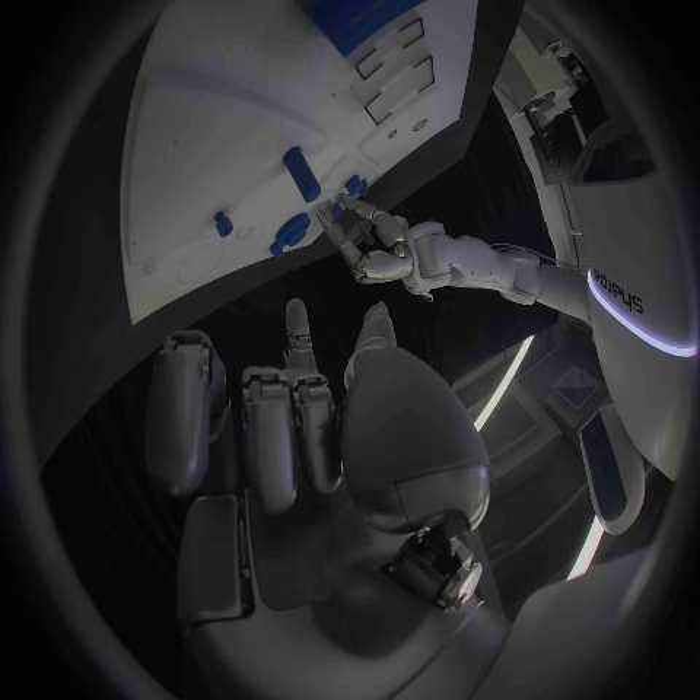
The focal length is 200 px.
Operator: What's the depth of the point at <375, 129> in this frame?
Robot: 184 mm
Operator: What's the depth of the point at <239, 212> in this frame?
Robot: 162 mm
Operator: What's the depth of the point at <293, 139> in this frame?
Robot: 121 mm
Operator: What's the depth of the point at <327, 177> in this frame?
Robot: 230 mm
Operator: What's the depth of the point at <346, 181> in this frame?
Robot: 274 mm
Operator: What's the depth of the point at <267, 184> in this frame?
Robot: 154 mm
